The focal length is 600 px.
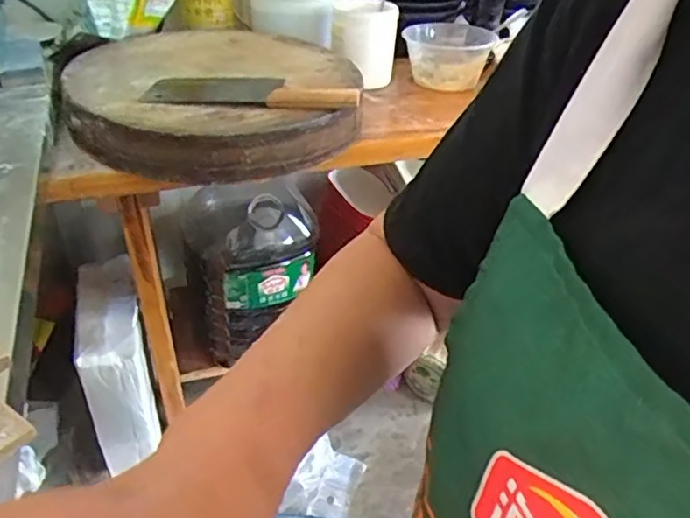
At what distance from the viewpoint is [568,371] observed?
0.181 meters

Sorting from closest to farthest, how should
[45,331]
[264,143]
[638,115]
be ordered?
[638,115]
[264,143]
[45,331]

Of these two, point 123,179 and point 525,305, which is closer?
point 525,305

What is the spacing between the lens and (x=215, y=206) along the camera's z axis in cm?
120.5

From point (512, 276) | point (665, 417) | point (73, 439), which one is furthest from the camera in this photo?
point (73, 439)

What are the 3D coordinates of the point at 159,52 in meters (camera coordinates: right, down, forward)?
(-0.292, -0.326, 0.948)

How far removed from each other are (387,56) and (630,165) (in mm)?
983

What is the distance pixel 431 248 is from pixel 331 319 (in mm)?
68

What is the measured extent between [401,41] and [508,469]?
3.496 ft

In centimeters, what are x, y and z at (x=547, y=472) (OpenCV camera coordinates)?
(5.9, 6.2, 17.4)

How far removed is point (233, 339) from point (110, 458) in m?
0.325

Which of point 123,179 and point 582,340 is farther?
point 123,179

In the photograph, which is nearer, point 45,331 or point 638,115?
point 638,115

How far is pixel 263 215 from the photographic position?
124.4 centimetres

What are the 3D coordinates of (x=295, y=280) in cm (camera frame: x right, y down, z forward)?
(-9.7, 4.2, 118.4)

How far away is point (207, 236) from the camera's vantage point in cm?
114.8

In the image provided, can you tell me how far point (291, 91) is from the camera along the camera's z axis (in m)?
0.838

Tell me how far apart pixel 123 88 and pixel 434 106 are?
19.85 inches

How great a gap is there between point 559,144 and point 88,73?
2.623 ft

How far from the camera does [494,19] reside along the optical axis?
1183 mm

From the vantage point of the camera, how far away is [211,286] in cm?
115.5

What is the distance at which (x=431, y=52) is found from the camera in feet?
3.603

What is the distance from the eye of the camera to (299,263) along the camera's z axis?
1174 millimetres
